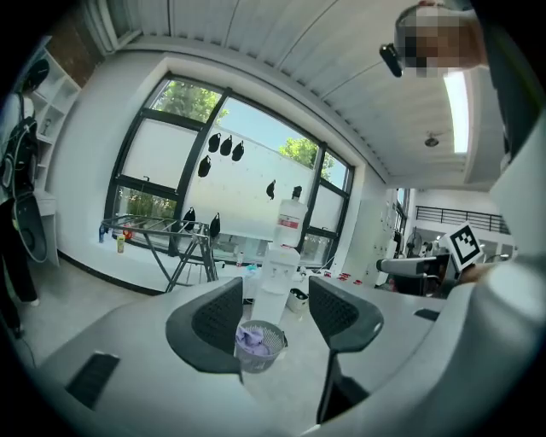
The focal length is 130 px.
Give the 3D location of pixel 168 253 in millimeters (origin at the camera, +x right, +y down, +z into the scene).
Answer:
(-1211, 418, 1162)

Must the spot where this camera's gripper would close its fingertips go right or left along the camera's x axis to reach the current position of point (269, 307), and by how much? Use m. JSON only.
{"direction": "left", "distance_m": 0.080}

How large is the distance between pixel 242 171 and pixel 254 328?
5.377 feet

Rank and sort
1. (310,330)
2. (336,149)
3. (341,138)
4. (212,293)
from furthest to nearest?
(336,149) > (341,138) > (310,330) > (212,293)

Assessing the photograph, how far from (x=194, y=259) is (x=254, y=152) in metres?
1.53

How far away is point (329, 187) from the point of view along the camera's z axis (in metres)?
2.11

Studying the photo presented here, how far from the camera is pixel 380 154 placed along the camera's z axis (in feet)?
6.62

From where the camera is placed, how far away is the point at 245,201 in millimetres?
1594

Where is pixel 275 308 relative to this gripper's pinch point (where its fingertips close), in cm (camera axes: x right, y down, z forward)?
(-2.1, 85.2, 99.6)

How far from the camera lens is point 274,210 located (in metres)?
1.78

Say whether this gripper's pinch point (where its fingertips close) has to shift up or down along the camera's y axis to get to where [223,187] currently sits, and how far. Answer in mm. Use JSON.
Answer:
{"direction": "up", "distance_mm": 407}

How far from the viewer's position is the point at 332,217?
2.27 metres

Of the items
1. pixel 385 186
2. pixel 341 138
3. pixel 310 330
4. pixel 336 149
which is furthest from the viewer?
pixel 385 186

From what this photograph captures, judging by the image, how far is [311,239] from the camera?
7.121 feet

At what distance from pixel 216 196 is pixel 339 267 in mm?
2312

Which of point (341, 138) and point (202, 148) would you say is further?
point (341, 138)

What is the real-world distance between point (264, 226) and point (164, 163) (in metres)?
1.46

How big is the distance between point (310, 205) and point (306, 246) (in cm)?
71.0

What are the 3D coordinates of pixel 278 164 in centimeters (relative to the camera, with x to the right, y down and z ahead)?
(2.9, -73.7, 172.5)

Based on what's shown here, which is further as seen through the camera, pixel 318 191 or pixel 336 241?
pixel 336 241

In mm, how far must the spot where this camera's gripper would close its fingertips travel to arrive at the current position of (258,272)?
1519

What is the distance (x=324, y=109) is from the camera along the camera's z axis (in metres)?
1.43

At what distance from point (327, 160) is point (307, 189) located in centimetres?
73.4

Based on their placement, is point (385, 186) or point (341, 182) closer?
point (341, 182)

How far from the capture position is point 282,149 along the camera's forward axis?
68.61 inches

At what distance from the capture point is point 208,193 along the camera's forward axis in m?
1.39

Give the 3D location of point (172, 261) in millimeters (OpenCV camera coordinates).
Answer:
(-1102, 478, 1107)
